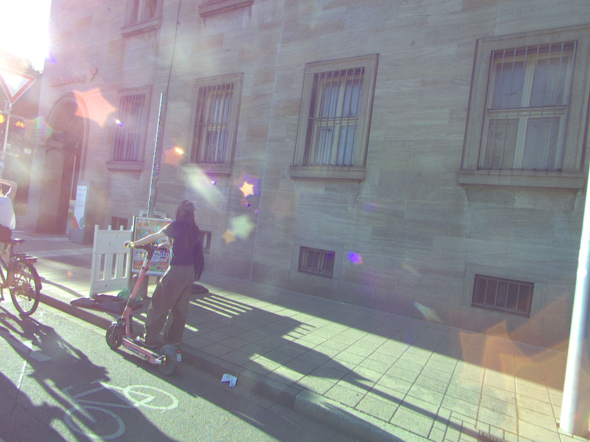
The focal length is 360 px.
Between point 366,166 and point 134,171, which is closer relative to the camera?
point 366,166

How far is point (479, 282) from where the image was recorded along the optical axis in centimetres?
620

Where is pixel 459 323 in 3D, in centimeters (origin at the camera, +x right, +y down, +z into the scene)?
(276, 167, 615)

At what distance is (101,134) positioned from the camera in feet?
38.3

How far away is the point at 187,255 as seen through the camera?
13.0 feet

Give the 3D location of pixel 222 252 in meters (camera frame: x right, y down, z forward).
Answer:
(-1.78, 0.74, 8.81)

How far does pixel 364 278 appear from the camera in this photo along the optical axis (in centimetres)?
703

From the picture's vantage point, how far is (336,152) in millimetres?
7838

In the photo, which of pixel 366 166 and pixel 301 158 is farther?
pixel 301 158

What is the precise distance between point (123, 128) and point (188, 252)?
8923mm

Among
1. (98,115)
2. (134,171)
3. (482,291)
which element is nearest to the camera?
(482,291)

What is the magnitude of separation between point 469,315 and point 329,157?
4.04 m

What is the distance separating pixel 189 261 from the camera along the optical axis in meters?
3.98

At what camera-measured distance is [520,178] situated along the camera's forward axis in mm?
5847

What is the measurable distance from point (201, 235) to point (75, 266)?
18.4 ft

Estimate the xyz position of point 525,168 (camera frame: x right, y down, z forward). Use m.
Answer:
(3.64, -0.80, 5.91)

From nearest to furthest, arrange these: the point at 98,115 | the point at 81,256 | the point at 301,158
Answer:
the point at 301,158, the point at 81,256, the point at 98,115

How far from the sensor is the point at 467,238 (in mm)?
6221

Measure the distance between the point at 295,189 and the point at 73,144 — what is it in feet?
36.8

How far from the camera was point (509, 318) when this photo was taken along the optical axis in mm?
5827

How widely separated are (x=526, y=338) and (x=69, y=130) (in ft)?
51.6

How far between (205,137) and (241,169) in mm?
1812

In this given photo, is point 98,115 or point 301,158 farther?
point 98,115
